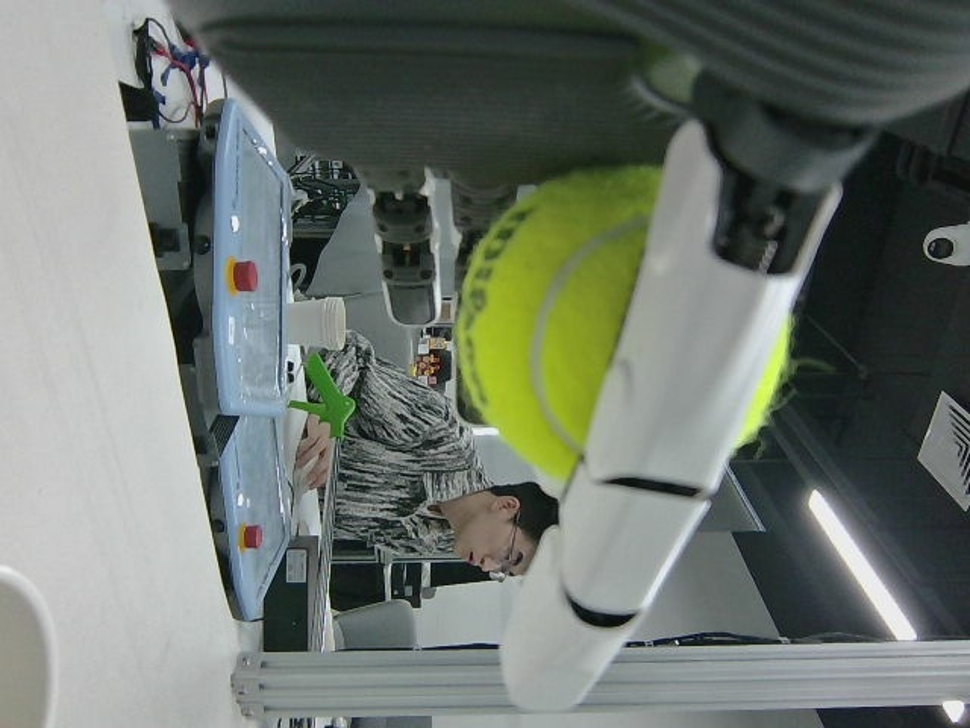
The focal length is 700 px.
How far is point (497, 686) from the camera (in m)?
0.676
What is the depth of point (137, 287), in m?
0.484
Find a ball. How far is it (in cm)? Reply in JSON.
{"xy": [550, 279], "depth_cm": 10.0}
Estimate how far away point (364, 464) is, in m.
1.693
